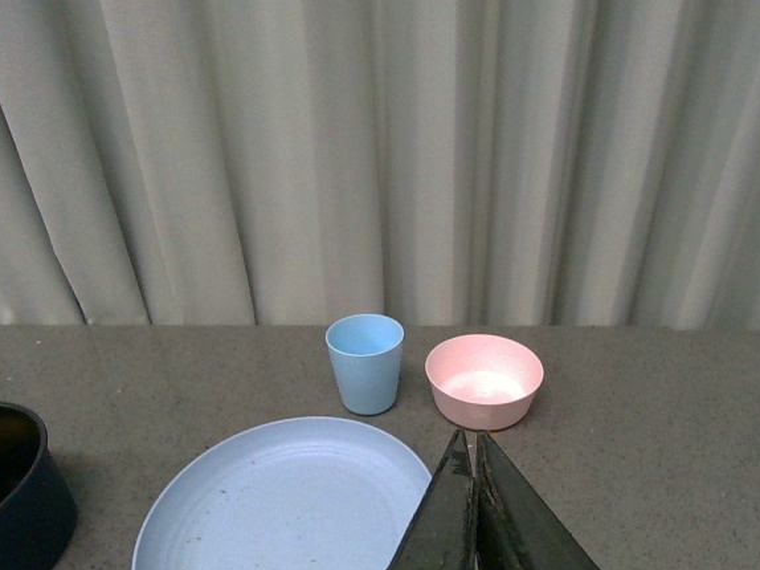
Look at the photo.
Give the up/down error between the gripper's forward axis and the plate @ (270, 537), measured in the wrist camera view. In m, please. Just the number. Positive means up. -0.278
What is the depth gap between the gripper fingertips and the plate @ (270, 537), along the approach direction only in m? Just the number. 0.194
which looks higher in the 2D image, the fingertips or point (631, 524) the fingertips
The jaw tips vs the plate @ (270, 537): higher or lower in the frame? higher
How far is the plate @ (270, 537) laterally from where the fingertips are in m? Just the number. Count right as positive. -0.120
